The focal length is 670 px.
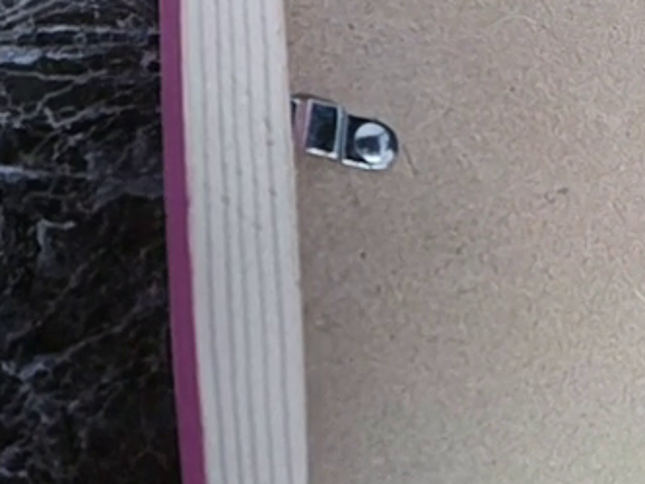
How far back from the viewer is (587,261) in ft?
0.387

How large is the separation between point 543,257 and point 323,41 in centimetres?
5.3

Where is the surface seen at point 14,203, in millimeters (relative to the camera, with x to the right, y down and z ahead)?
(-45, -6, 91)

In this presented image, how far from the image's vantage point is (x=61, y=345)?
9.3 cm

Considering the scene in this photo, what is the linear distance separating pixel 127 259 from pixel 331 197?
3.2 cm

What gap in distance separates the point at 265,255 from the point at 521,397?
5.8 centimetres

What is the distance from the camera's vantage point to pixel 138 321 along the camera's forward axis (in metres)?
0.098

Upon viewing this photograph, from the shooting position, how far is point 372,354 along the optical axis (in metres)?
0.103

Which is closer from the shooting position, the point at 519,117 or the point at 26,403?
the point at 26,403

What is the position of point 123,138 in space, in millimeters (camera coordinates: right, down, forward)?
(-30, -16, 98)

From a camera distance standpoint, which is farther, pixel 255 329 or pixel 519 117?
pixel 519 117

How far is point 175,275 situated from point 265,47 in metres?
0.033

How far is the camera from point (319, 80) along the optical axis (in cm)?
10.2

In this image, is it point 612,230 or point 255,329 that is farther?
point 612,230

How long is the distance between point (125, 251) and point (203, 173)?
24 millimetres

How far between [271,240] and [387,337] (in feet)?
0.102

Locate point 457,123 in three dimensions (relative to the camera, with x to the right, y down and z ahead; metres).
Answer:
(0.023, -0.020, 0.110)

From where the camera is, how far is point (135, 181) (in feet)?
0.322

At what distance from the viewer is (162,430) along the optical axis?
0.098 meters

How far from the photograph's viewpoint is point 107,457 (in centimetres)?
9.5

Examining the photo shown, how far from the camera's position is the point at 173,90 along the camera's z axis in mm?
86
